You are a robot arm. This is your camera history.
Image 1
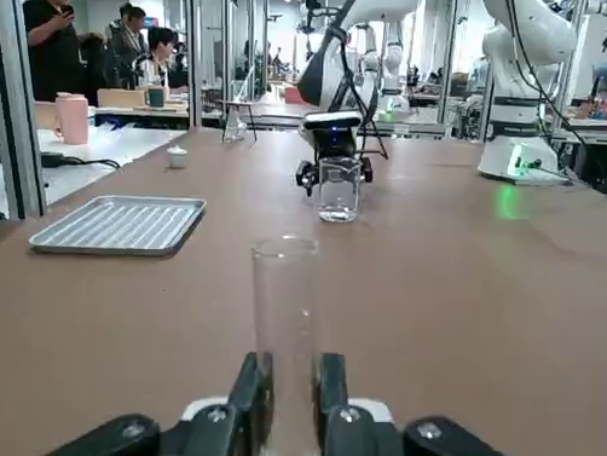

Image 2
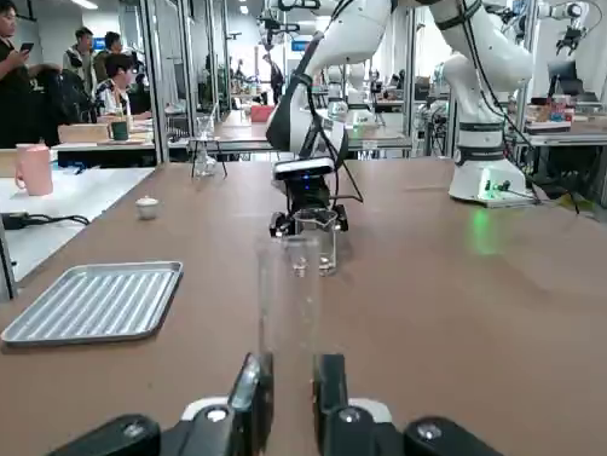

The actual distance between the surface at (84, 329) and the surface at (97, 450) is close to 603mm.
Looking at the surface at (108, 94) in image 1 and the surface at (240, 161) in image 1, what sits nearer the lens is the surface at (240, 161) in image 1.
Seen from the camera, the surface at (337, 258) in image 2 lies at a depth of 874mm.
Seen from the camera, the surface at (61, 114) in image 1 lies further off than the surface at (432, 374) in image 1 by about 1085mm.
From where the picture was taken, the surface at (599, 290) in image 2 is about 715mm away.
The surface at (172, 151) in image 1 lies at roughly 1160mm from the camera.
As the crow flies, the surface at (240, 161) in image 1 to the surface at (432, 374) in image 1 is 962mm.
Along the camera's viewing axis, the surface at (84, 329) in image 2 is 639mm out.
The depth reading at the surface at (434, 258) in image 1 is 662mm.
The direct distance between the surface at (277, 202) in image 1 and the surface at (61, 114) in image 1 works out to 970mm.
